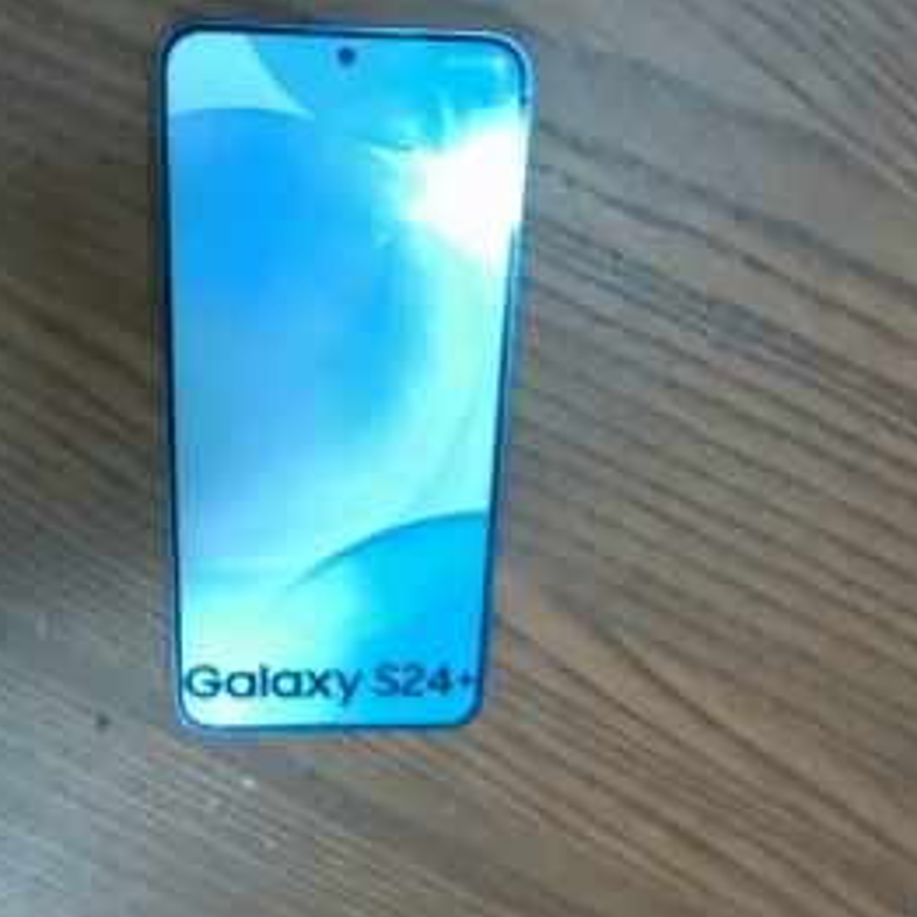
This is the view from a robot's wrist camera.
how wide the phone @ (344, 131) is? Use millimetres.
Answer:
75mm, roughly.
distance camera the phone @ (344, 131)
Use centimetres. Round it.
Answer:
About 23cm.
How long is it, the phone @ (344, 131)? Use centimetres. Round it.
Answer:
My estimate is 16cm.
